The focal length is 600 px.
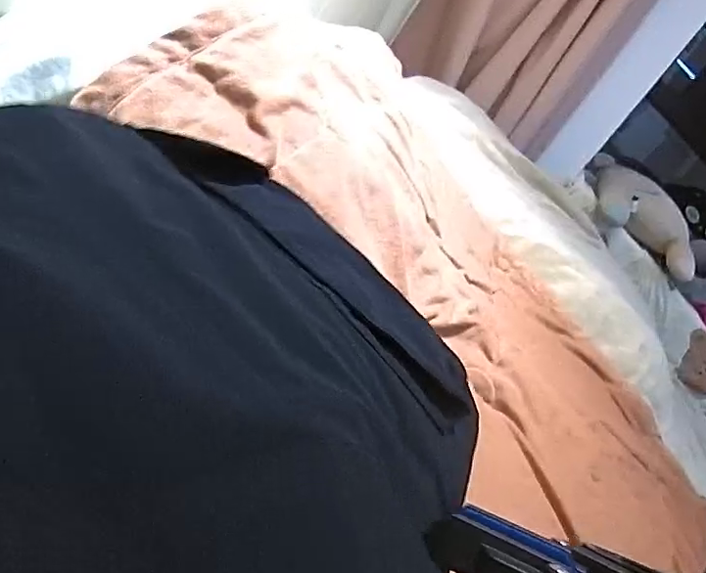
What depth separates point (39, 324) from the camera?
0.416 feet

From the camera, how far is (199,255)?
0.190 m

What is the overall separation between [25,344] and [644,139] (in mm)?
2508

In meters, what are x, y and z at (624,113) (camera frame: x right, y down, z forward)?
(0.769, -0.514, 1.525)

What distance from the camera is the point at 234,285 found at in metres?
0.192

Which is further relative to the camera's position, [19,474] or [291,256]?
[291,256]

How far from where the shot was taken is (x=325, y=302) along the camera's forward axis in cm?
22.9

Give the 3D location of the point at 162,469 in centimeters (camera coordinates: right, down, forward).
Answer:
(-4.2, 4.1, 12.6)

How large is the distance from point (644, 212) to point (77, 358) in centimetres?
172.5

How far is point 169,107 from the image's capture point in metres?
0.430

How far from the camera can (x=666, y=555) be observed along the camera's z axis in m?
0.680

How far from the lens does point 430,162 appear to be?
2.728 feet

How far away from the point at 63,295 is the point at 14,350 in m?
0.021

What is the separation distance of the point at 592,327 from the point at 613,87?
0.851 meters

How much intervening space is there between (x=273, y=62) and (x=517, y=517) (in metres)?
0.437

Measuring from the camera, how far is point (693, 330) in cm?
160.3

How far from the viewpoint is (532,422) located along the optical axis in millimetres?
635

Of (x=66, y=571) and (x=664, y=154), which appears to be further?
(x=664, y=154)

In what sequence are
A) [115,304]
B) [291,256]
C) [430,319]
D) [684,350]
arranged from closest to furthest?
[115,304] < [291,256] < [430,319] < [684,350]

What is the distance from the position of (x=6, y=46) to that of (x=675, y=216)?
169.8 centimetres

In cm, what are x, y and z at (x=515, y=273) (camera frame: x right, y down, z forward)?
(26.3, -3.1, 95.8)

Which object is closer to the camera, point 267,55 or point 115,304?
point 115,304

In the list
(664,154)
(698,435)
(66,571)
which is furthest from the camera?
(664,154)
